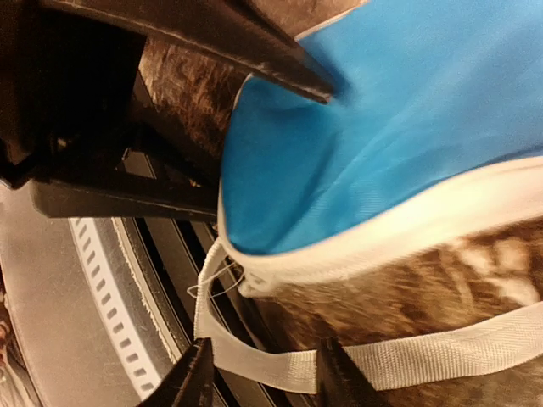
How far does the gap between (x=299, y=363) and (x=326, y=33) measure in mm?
134

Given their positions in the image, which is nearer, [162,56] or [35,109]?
[35,109]

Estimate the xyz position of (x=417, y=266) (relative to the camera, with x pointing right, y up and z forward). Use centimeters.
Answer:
(5.3, -2.1, 8.8)

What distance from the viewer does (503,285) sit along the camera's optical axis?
0.073m

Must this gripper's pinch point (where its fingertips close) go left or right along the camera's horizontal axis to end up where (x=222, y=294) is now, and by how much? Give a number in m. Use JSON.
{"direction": "left", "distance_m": 0.019}

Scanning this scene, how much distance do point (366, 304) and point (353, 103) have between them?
0.230 feet

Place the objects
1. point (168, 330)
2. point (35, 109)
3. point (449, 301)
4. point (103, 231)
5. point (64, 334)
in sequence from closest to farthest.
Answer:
point (35, 109)
point (449, 301)
point (168, 330)
point (103, 231)
point (64, 334)

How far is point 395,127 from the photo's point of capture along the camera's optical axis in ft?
0.259

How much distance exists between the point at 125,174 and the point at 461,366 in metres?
0.138

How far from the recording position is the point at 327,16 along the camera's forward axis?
104mm

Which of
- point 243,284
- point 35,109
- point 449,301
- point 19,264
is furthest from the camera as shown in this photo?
point 19,264

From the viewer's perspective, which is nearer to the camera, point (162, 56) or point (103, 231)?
point (162, 56)

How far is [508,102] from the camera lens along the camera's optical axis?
0.068m

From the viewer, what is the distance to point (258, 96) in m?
0.105

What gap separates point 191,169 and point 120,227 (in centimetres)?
8.2

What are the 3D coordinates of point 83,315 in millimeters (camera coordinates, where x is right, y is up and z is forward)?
(-146, -91, 193)

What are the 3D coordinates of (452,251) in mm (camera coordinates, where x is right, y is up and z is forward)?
(63, -16, 83)

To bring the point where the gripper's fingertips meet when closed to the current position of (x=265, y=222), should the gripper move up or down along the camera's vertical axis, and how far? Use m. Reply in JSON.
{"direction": "up", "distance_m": 0.046}

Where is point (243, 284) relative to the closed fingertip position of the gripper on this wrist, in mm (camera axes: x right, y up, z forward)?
(-9, 17, 29)

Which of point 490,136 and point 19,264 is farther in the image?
point 19,264

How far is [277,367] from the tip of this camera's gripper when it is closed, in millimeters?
24

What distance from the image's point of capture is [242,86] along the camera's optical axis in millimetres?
113

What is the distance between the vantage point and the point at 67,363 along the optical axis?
225mm

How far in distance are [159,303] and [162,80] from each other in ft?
0.416

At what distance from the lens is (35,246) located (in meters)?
0.253

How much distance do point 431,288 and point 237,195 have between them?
0.247 ft

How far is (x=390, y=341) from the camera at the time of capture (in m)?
0.092
